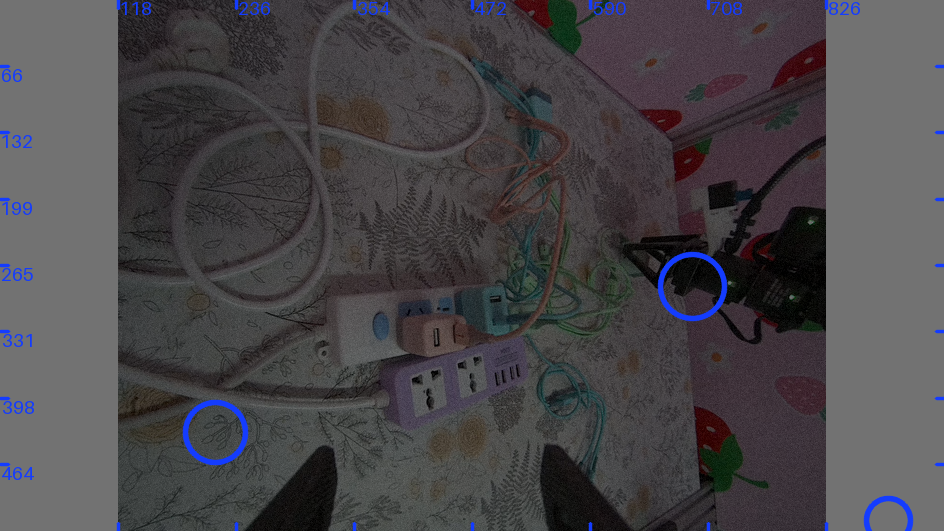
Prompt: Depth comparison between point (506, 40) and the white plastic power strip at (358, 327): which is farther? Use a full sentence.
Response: Looking at point (506, 40) and the white plastic power strip at (358, 327), the one further back is point (506, 40).

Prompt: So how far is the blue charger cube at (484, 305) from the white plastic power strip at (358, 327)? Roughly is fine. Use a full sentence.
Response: The real-world distance between the blue charger cube at (484, 305) and the white plastic power strip at (358, 327) is approximately 4 inches.

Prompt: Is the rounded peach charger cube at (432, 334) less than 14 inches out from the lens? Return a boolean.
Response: True

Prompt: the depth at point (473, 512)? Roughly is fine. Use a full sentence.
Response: The camera is separated from point (473, 512) by 13 inches.

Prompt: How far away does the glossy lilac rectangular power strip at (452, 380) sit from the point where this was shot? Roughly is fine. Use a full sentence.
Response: Looking through the camera, the glossy lilac rectangular power strip at (452, 380) is about 11 inches away.

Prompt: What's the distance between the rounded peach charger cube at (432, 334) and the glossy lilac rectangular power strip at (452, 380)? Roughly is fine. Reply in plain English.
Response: Straight-line distance, the rounded peach charger cube at (432, 334) to the glossy lilac rectangular power strip at (452, 380): 3 inches.

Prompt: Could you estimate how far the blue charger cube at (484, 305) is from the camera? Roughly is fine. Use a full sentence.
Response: The estimated depth of the blue charger cube at (484, 305) from the camera is 11 inches.

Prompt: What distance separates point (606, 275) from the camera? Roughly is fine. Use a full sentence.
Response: Measured from the camera, point (606, 275) is 22 inches away.

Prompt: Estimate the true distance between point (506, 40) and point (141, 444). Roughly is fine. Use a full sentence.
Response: A string stretched from point (506, 40) to point (141, 444) would measure 21 inches.

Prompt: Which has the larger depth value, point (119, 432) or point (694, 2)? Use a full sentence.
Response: Seen from the camera, of point (119, 432) and point (694, 2) the further one is point (694, 2).

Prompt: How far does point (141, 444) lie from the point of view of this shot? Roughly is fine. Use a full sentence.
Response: The distance from the camera to point (141, 444) is 7 inches.

